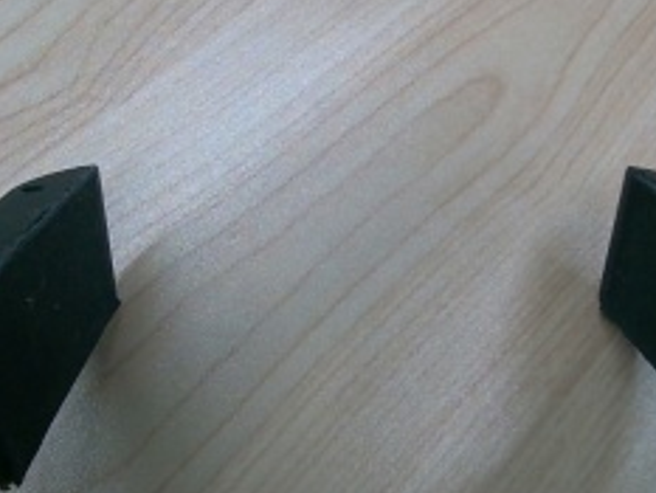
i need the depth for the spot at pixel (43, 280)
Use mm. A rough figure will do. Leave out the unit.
66

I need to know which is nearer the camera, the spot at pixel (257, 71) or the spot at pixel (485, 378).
spot at pixel (485, 378)

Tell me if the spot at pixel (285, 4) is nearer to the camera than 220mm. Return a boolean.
True

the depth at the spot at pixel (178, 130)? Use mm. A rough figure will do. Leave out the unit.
110

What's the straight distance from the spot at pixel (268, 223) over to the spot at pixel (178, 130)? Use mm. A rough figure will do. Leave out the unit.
25

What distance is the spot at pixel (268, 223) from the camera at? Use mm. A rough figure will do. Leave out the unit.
104

